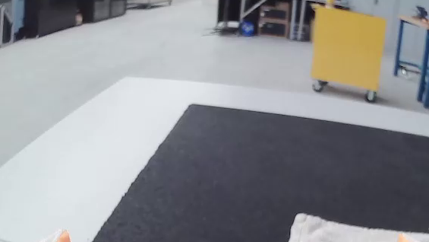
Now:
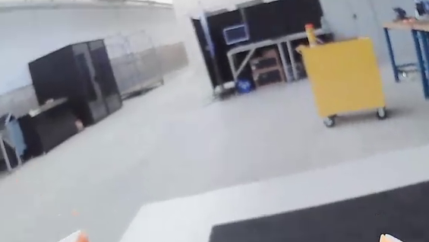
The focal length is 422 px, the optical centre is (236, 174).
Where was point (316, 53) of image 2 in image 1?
[329, 14]
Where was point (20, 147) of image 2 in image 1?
[17, 24]
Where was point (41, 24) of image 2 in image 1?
out of view
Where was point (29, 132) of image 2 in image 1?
[30, 13]
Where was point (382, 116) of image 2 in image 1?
[370, 99]
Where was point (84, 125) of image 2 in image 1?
[83, 21]
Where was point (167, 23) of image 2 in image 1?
out of view
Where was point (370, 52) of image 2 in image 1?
[380, 35]
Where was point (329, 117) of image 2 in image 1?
[320, 82]
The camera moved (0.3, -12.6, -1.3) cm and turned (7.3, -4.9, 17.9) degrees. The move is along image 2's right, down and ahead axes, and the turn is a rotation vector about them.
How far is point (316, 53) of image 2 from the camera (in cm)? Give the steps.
In image 1: (329, 14)
Lens distortion: too large to triangulate
Estimated depth ≈ 379.7 cm
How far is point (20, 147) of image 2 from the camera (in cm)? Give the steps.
In image 1: (17, 24)
Lens distortion: too large to triangulate
Estimated depth ≈ 599.4 cm
